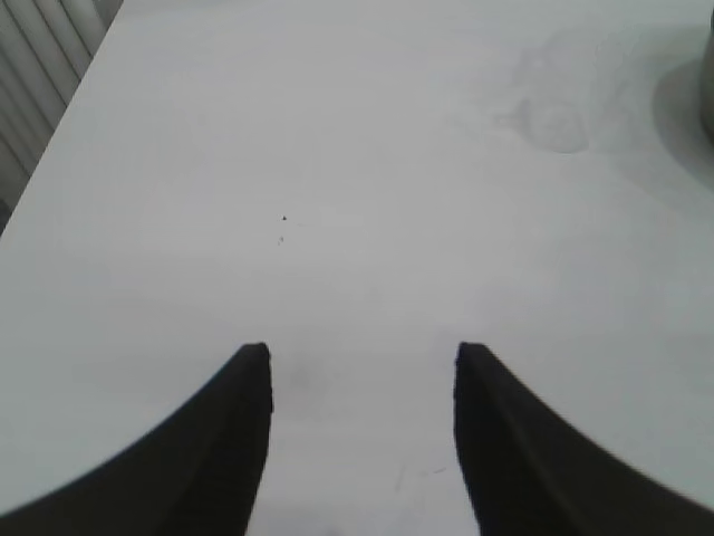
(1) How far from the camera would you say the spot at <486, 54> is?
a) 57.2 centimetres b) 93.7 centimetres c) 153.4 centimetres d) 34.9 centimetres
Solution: a
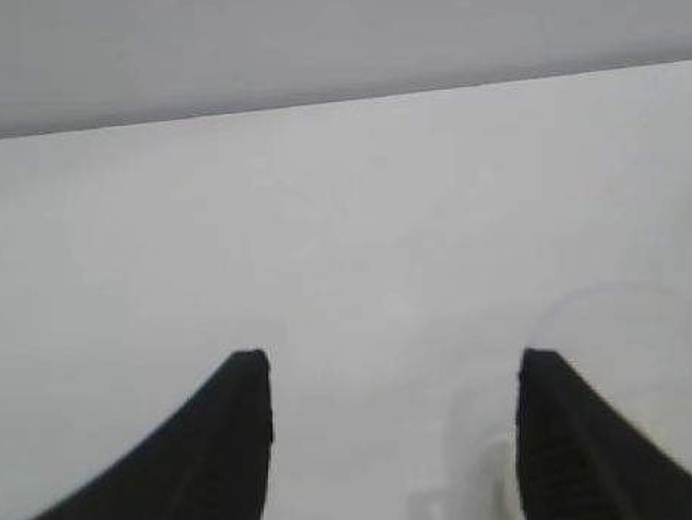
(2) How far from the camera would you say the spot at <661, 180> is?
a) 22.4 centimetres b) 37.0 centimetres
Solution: b
